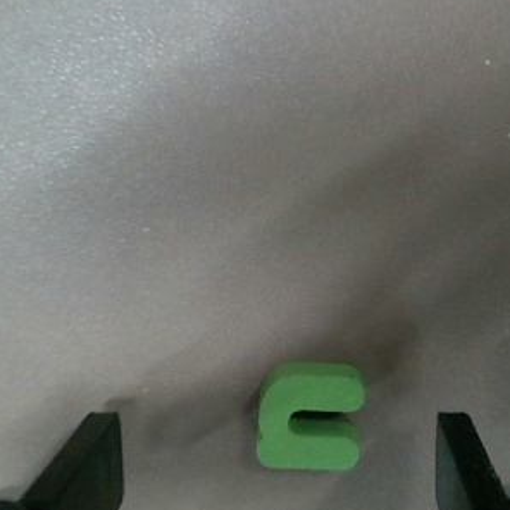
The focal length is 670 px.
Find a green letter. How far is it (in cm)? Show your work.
Pixel: (310, 416)
Edges: (308, 471), (312, 362)
Apparent size = √((312 - 308)² + (471 - 362)²) = 109 px
Physical size ≈ 2.5 cm
Distance = focal length · physical size / apparent size = 670 · 2.5 / 109 = 15.4 cm
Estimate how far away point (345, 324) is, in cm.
15.7
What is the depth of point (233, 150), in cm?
14.9
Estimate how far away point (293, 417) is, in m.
0.16
